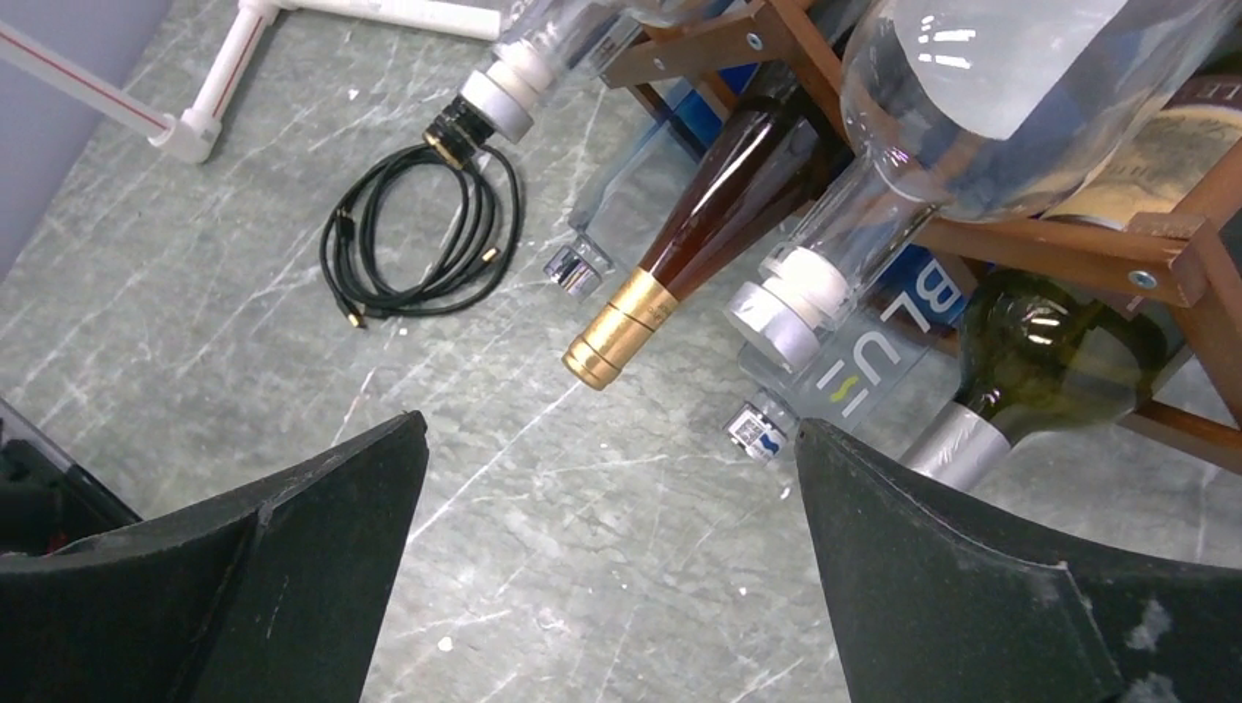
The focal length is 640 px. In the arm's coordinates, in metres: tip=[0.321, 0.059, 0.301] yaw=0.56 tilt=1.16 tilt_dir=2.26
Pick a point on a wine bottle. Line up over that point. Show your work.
Wine bottle: pixel (1071, 350)
Where the gripper would land: (752, 490)
Error right in the picture: about 0.139 m
Error up in the picture: about 0.041 m
Picture right, in the arm's axes = (cos(yaw), sin(yaw)) = (cos(0.56), sin(0.56)) = (0.847, 0.531)
Picture up, in the arm's axes = (-sin(yaw), cos(yaw)) = (-0.531, 0.847)
Move = error right * picture right + error up * picture up = 0.139 * (0.847, 0.531) + 0.041 * (-0.531, 0.847) = (0.096, 0.109) m
New position = tip + move = (0.321, 0.059) + (0.096, 0.109) = (0.417, 0.168) m
Distance to move = sqrt(0.096^2 + 0.109^2) = 0.145 m
Lined up before moving (within 0.02 m)? 0.145 >= 0.02, so no
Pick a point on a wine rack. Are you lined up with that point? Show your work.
Wine rack: pixel (1162, 259)
Where the gripper would land: (752, 490)
Error right in the picture: about 0.143 m
Error up in the picture: about 0.049 m
Picture right, in the arm's axes = (cos(yaw), sin(yaw)) = (cos(0.56), sin(0.56)) = (0.847, 0.531)
Picture up, in the arm's axes = (-sin(yaw), cos(yaw)) = (-0.531, 0.847)
Move = error right * picture right + error up * picture up = 0.143 * (0.847, 0.531) + 0.049 * (-0.531, 0.847) = (0.095, 0.117) m
New position = tip + move = (0.321, 0.059) + (0.095, 0.117) = (0.416, 0.176) m
Distance to move = sqrt(0.095^2 + 0.117^2) = 0.151 m
Lined up (within 0.02 m)? 0.151 >= 0.02, so no
